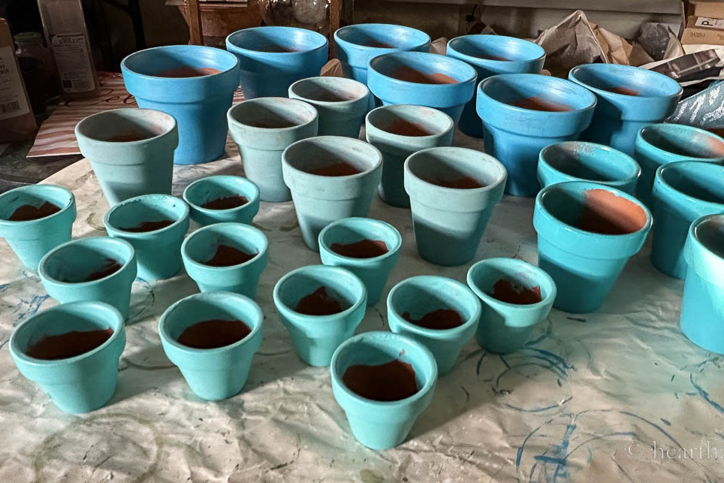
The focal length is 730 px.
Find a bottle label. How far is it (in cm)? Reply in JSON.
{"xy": [73, 62], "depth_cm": 97.2}
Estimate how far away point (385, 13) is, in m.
1.279
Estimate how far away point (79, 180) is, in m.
0.692
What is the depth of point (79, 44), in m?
0.962
